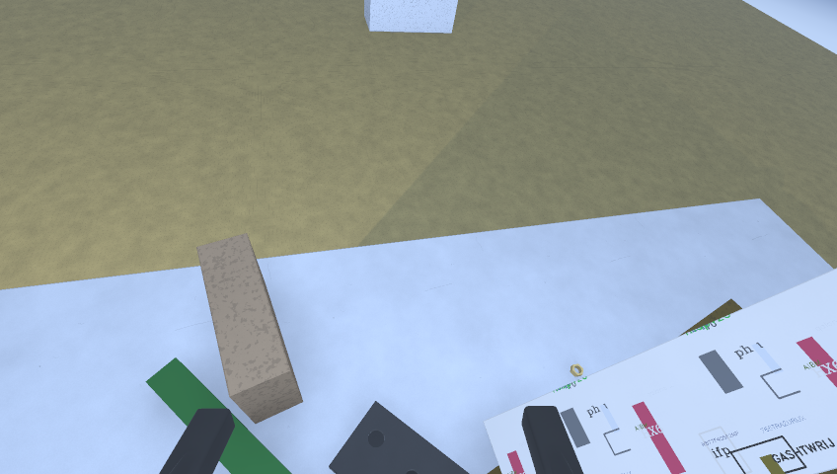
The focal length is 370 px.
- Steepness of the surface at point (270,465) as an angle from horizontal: 0°
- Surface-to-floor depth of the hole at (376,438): 0.5 cm
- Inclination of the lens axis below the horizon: 51°
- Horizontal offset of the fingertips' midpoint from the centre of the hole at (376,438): 2.6 cm
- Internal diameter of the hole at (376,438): 1.2 cm
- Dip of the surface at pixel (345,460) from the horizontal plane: 0°
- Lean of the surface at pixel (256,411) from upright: 0°
